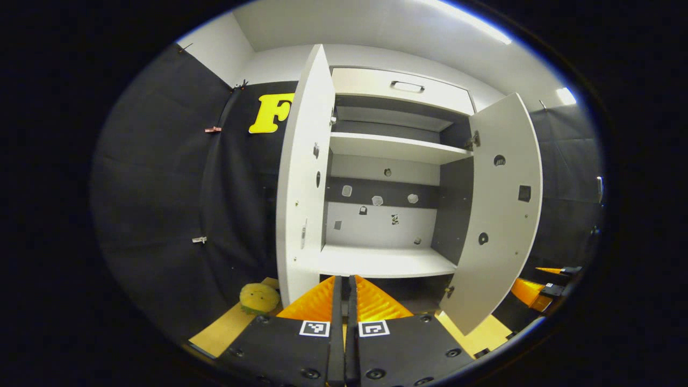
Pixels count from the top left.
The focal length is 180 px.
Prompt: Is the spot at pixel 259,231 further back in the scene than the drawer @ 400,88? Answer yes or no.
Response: yes

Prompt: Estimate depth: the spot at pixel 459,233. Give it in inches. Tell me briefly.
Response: 19.6 inches or so.

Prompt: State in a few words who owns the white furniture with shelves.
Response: Can't tell from the photo

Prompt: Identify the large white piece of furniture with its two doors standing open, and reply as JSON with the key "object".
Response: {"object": "cabinet"}

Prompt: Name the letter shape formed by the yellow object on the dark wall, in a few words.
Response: The letter F

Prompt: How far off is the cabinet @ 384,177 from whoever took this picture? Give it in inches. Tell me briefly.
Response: Roughly 29.0 inches.

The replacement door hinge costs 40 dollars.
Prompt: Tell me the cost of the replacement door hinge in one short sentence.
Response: The replacement door hinge costs 40 dollars.

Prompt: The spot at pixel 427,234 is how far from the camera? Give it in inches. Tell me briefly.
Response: About 28.0 inches from the camera.

